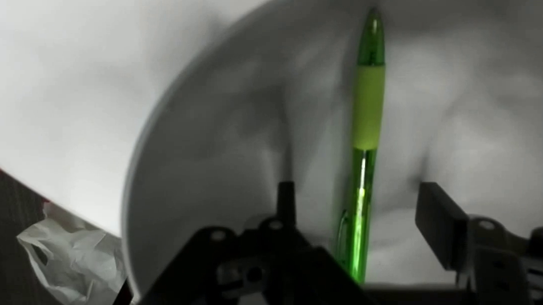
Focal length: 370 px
> How far back from the lens is the pen near [367, 132]? I need it in millimetres. Answer in a sentence.
Measured from the camera, the pen near [367, 132] is 140 mm away.
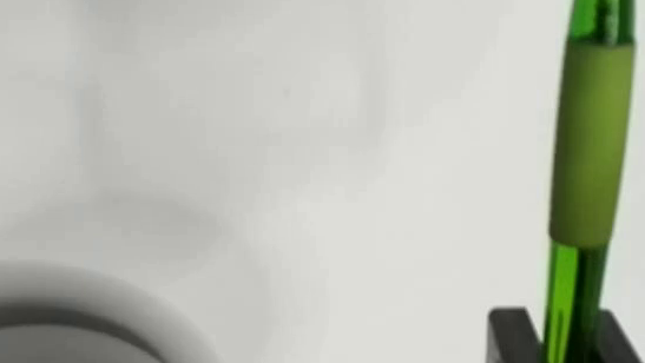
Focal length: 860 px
> How far back from the lens is the spot at pixel [359, 144]? I need it in millimetres. Answer in a sentence.
Measured from the camera, the spot at pixel [359, 144] is 394 mm away.
